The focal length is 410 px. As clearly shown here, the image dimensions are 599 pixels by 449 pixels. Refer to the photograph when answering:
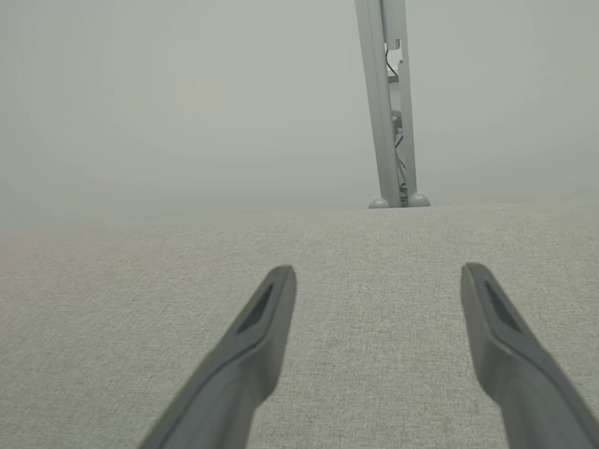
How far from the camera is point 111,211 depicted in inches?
36.96

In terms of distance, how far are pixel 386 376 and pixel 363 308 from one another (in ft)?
0.207

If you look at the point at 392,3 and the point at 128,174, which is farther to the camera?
the point at 128,174

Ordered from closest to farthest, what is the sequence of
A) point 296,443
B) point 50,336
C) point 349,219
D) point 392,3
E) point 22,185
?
point 296,443 < point 50,336 < point 349,219 < point 392,3 < point 22,185

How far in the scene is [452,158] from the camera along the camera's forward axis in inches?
26.81

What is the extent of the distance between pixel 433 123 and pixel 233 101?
341 millimetres

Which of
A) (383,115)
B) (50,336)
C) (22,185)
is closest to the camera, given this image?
(50,336)

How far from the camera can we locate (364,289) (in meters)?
0.309

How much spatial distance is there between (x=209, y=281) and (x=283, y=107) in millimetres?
427

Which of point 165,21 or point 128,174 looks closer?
point 165,21

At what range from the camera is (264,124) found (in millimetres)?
739

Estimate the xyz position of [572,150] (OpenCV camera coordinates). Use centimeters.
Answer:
(44.3, -12.4, 60.9)

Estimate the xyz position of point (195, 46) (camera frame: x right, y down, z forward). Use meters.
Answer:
(-0.164, -0.287, 0.709)

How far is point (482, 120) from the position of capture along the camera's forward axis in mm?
633

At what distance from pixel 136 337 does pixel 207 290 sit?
0.204ft

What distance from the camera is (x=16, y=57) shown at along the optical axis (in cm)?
81.5

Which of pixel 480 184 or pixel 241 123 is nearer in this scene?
pixel 480 184

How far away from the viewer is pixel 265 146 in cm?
76.1

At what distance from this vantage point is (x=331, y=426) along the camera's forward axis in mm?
214

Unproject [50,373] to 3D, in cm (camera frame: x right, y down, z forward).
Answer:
(-16.9, 10.3, 30.8)

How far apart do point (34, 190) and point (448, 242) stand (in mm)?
927

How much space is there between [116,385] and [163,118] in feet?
1.964

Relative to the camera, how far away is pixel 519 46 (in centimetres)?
56.5
